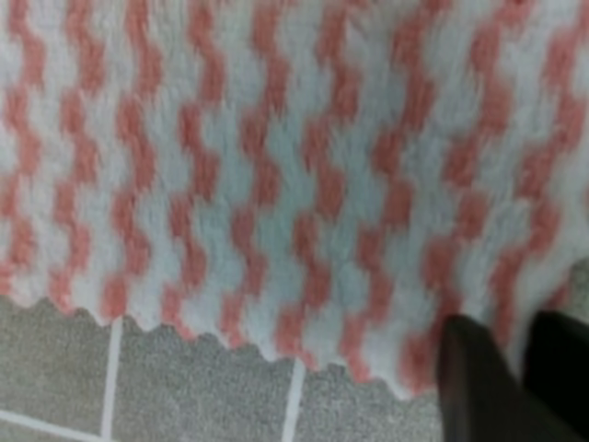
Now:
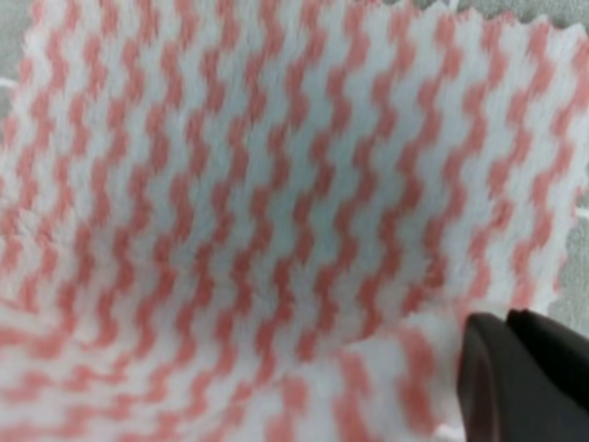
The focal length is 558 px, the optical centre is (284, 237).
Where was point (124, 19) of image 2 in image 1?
out of view
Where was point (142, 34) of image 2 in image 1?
out of view
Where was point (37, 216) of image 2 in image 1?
out of view
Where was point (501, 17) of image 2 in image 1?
out of view
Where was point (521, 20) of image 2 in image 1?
out of view
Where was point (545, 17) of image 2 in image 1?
out of view
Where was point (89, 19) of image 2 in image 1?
out of view
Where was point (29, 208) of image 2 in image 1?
out of view
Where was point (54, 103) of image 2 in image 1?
out of view
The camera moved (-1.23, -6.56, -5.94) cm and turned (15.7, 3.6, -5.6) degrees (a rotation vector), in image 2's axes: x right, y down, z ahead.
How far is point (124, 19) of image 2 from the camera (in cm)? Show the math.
In image 1: out of view, so can't triangulate
Depth by eye ≈ 20.7 cm
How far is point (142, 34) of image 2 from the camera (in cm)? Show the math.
In image 1: out of view, so can't triangulate
Depth by eye ≈ 20.5 cm
